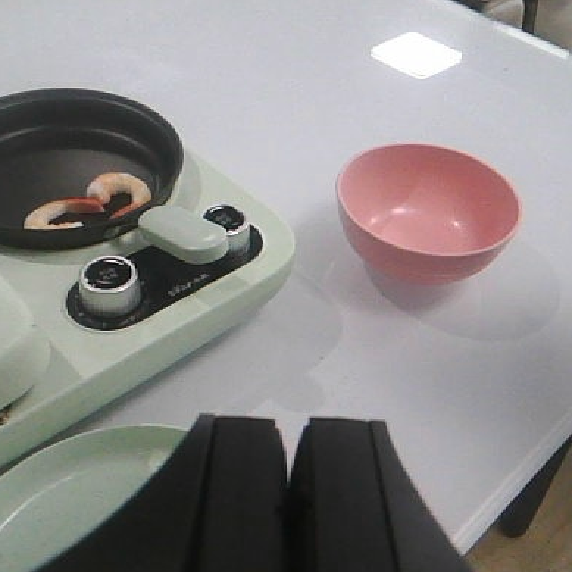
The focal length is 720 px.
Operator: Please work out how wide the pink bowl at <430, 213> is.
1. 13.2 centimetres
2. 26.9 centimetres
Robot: 1
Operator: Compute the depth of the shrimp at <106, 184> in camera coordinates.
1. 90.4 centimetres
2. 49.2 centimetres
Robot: 2
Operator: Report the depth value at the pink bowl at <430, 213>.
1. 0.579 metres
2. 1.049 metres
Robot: 1
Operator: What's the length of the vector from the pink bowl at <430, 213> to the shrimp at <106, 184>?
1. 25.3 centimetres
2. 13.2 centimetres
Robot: 1
